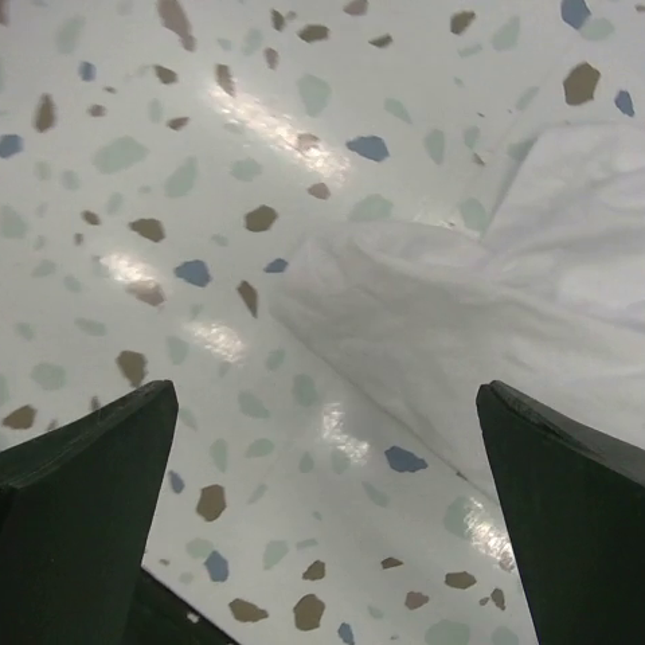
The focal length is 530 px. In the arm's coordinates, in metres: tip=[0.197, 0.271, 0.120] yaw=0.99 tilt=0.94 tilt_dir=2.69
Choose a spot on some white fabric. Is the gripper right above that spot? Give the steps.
White fabric: pixel (601, 294)
Where the gripper would land: (363, 379)
Gap right in the image ≈ 0.105 m
Gap up in the image ≈ 0.038 m
Image right, in the arm's axes = (cos(yaw), sin(yaw)) = (cos(0.99), sin(0.99)) = (0.549, 0.836)
Image up, in the arm's axes = (-sin(yaw), cos(yaw)) = (-0.836, 0.549)
Move = gap right * image right + gap up * image up = 0.105 * (0.549, 0.836) + 0.038 * (-0.836, 0.549) = (0.026, 0.109) m
Target = tip + move = (0.197, 0.271) + (0.026, 0.109) = (0.223, 0.380) m
Length of the move = sqrt(0.026^2 + 0.109^2) = 0.112 m
Lined up (within 0.02 m)? 0.112 >= 0.02, so no
